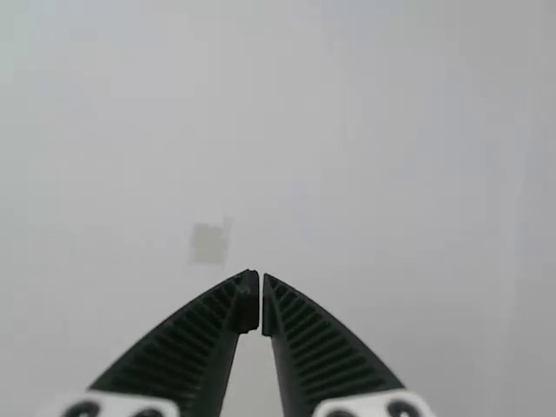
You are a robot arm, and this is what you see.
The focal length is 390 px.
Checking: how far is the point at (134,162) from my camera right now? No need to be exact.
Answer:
17in.
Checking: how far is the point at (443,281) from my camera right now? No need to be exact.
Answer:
20in.
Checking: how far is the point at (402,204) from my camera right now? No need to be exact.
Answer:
19in.
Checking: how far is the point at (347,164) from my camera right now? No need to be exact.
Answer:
19in.
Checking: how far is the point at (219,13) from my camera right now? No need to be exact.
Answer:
18in.
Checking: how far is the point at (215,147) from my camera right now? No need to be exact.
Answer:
18in.
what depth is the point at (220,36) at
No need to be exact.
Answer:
18in.
